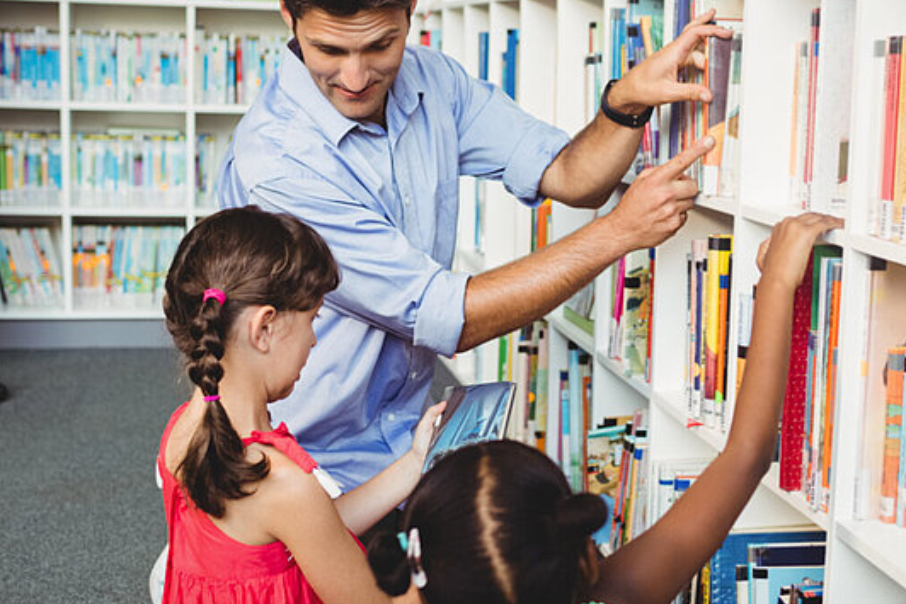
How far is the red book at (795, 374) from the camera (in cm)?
183.2
